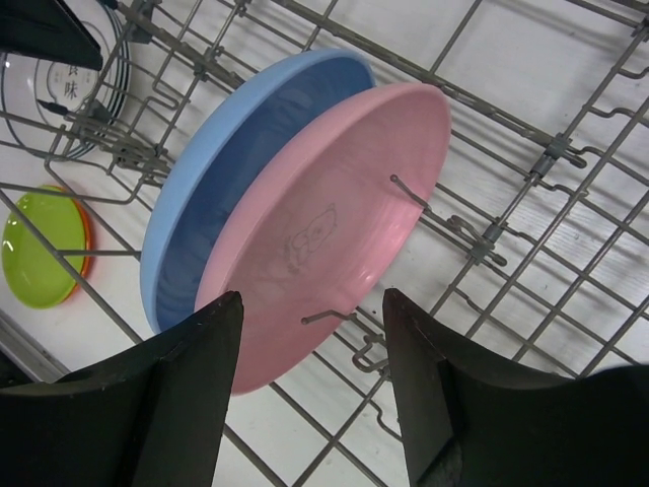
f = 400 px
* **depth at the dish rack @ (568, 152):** 295 millimetres
